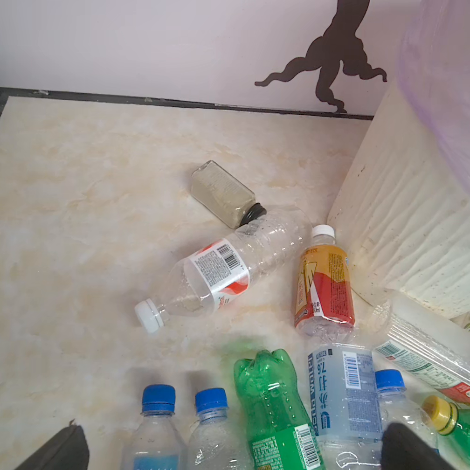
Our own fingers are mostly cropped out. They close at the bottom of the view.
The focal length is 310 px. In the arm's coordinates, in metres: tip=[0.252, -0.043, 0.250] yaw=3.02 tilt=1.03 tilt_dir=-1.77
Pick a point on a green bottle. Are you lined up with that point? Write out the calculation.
Green bottle: at (289, 467)
Where the gripper would land if lowered straight down: (203, 466)
Offset right in the picture ≈ 0.070 m
Offset up in the picture ≈ -0.002 m
Picture right, in the arm's axes = (cos(yaw), sin(yaw)) = (cos(3.02), sin(3.02)) = (-0.993, 0.121)
Picture up, in the arm's axes = (-sin(yaw), cos(yaw)) = (-0.121, -0.993)
Move = offset right × picture right + offset up × picture up = 0.070 × (-0.993, 0.121) + (-0.002) × (-0.121, -0.993) = (-0.069, 0.010) m
Goal = tip + move = (0.252, -0.043) + (-0.069, 0.010) = (0.183, -0.033) m
Distance to move = √((-0.069)² + 0.010²) = 0.070 m
Lined up (within 0.02 m)? 0.070 ≥ 0.02, so no
